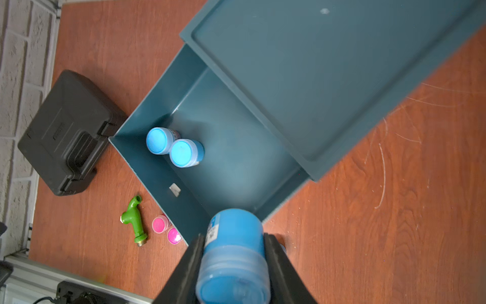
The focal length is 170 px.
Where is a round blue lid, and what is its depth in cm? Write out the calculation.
Pixel: (156, 136)
Edge pixels: (156, 128), (156, 152)
Span in the image = 152 - 128 = 24 px
Actual span ~ 3.0 cm
Distance = focal length * actual span / span in the image = 170 * 3.0 / 24 = 21.2 cm
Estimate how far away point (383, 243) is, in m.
0.316
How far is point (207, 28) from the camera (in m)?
0.166
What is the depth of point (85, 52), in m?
0.468
